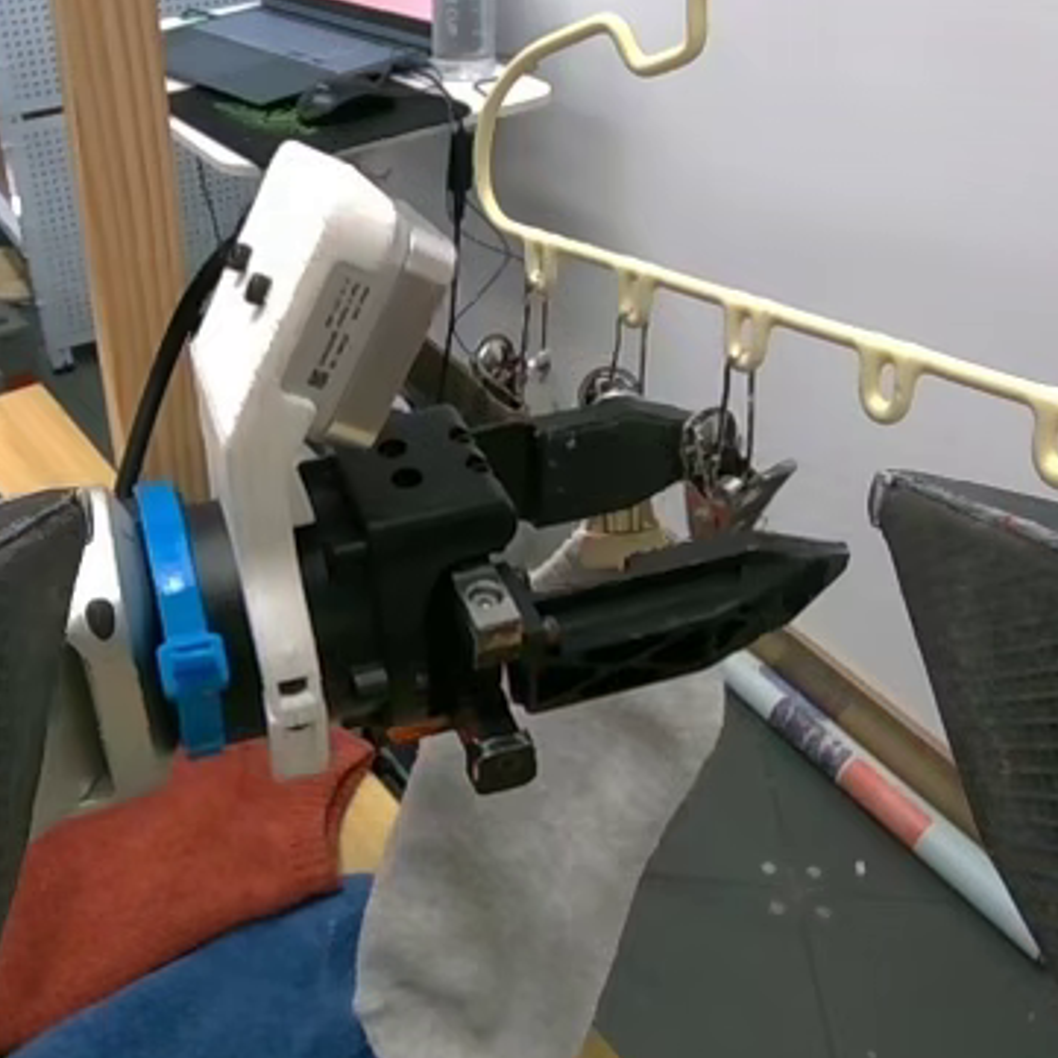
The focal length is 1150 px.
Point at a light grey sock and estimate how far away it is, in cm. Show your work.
Pixel: (496, 912)
Endpoints: (402, 814), (624, 912)
Size in the image = √((624 - 402)² + (912 - 814)²) = 243 px
True size ≈ 7.0 cm
Depth = focal length × true size / size in the image = 1150 × 7.0 / 243 = 33.1 cm
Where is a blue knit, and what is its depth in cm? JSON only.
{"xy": [250, 1021], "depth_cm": 37.3}
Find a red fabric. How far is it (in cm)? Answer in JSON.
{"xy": [133, 883], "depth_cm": 41.0}
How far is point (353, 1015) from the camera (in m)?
0.375
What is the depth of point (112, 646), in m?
0.209
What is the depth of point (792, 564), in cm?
24.8
